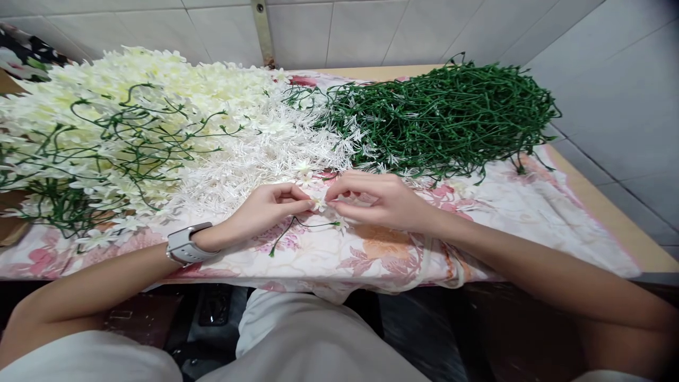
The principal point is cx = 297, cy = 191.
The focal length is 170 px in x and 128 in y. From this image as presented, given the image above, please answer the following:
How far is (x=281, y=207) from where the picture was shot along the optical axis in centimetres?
18.3

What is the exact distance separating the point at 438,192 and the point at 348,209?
167mm

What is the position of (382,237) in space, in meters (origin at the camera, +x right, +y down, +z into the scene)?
(0.111, 0.079, 0.216)

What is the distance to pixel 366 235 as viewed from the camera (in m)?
0.217

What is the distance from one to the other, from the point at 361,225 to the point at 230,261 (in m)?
0.180

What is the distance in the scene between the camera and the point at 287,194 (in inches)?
8.88

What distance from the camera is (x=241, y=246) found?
0.218m

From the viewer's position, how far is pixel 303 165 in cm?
23.9

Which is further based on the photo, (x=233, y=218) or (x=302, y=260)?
(x=302, y=260)

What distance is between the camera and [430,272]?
0.197m

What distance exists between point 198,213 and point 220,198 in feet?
0.151

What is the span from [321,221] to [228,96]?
12.78 inches

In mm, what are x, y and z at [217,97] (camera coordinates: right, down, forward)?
(-139, -216, 290)

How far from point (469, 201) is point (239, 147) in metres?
0.341

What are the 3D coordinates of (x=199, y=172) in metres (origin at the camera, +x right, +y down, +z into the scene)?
(-0.137, -0.034, 0.234)

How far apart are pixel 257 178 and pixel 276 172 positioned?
0.102 ft

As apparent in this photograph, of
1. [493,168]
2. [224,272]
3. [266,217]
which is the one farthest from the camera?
[493,168]

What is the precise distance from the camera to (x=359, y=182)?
15.9 cm

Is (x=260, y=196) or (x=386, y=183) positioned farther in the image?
(x=260, y=196)

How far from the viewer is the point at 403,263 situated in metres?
0.200

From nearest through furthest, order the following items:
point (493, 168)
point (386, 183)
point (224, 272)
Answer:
point (386, 183)
point (224, 272)
point (493, 168)

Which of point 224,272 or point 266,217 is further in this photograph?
point 224,272

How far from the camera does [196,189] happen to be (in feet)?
0.771
